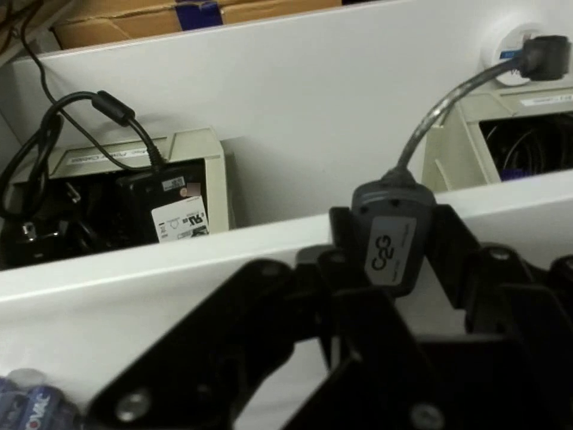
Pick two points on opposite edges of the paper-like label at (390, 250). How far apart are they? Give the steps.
Physical size ≈ 1.6 cm
Edges: (367, 247), (408, 253)
Apparent size = √((408 − 367)² + (253 − 247)²) = 41 px
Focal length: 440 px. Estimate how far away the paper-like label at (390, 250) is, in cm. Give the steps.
Distance from the camera = focal length × physical size ÷ apparent size = 440 × 1.6 ÷ 41 = 17.2 cm
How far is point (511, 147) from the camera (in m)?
0.487
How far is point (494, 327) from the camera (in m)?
0.102
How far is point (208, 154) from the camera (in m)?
0.441
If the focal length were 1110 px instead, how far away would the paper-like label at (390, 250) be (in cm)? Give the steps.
Distance from the camera = focal length × physical size ÷ apparent size = 1110 × 1.6 ÷ 41 = 43.3 cm
